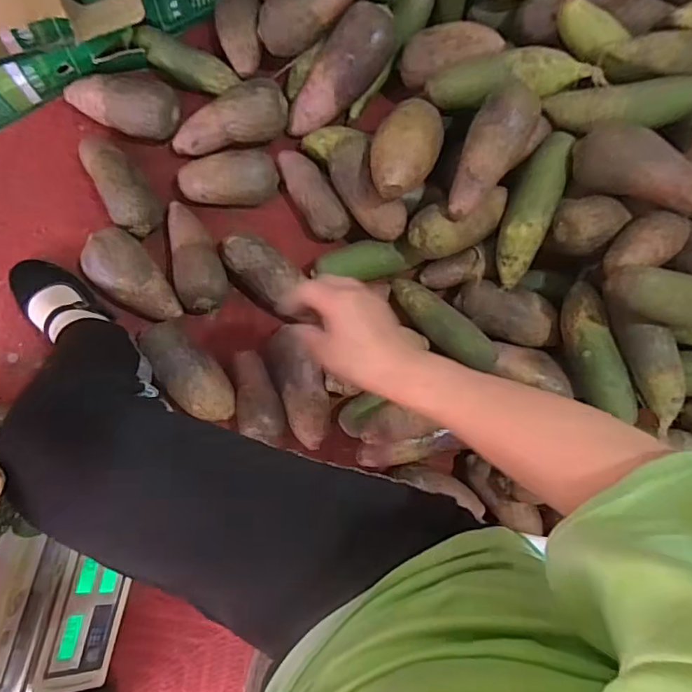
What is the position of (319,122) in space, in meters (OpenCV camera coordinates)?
(-0.044, -0.324, 0.774)

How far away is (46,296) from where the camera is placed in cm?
65.9

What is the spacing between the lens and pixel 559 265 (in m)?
0.752

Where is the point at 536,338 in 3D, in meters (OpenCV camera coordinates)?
(0.260, -0.008, 0.751)

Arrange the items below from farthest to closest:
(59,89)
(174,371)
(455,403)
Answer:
1. (59,89)
2. (174,371)
3. (455,403)

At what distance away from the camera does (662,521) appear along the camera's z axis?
0.256 metres

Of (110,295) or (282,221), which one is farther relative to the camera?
(282,221)

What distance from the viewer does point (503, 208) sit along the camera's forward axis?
2.399 ft

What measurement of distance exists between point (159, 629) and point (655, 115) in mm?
943

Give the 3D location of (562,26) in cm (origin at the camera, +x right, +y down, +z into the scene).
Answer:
(26.6, -39.9, 70.8)

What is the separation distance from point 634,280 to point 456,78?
34.2 cm

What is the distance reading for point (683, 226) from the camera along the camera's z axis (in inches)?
26.41

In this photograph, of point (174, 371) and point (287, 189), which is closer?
point (174, 371)

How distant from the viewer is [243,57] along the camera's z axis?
2.558ft

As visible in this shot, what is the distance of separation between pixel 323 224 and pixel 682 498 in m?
0.575

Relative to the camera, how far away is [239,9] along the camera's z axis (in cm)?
76.5

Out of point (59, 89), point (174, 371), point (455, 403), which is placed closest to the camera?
point (455, 403)

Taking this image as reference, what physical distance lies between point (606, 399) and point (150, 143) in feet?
2.415

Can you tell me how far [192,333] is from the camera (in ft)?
2.437

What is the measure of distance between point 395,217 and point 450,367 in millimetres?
382

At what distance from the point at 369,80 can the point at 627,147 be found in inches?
13.71

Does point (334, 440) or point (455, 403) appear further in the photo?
point (334, 440)

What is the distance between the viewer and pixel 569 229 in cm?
69.6
